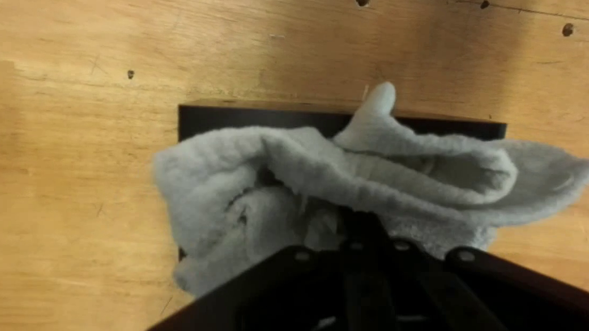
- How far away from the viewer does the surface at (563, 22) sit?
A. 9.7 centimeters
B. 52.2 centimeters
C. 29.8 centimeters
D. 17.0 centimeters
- C
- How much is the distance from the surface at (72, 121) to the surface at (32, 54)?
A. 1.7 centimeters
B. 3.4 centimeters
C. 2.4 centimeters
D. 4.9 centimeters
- D
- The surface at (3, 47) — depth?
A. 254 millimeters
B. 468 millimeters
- A
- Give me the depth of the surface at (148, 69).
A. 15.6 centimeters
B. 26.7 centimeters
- B
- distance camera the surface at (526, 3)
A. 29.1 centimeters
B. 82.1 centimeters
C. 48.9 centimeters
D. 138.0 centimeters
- A
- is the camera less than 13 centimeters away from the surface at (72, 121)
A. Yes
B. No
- B
